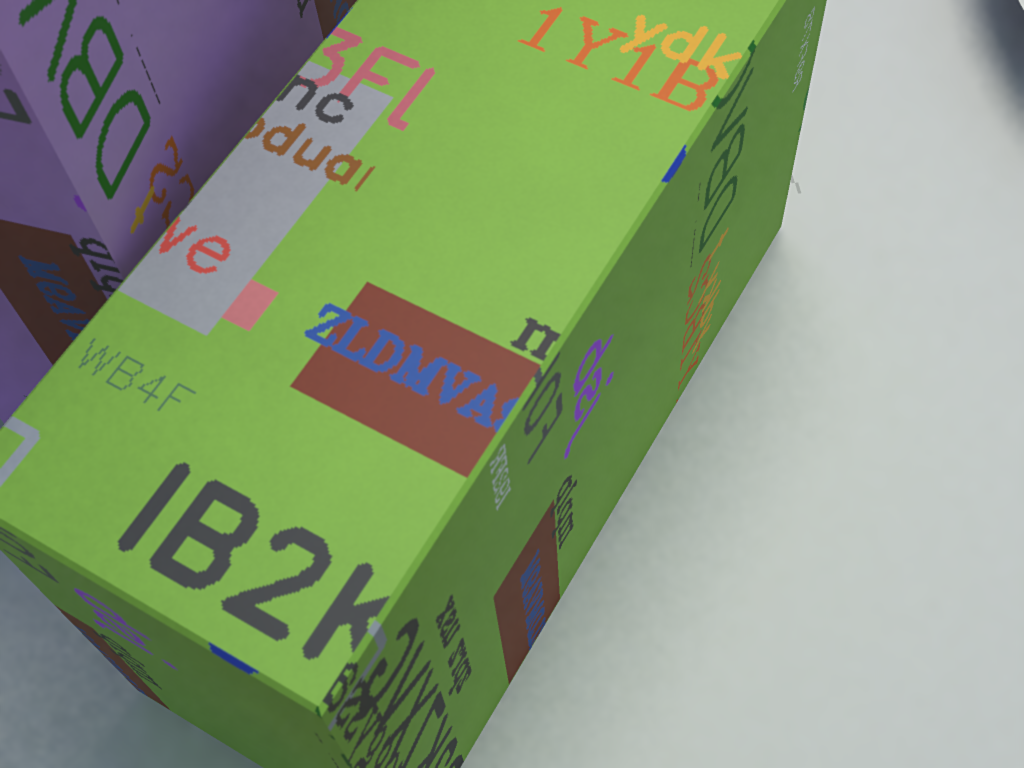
Query: What is the depth value of point (980,38)?
Result: 0.335 meters
Query: If you measured straight from point (1002,427) to point (267,485) with a ruler, what would you get?
Result: 0.166 meters
Query: Pick the nearer of point (1002,427) and point (332,90).
Result: point (332,90)
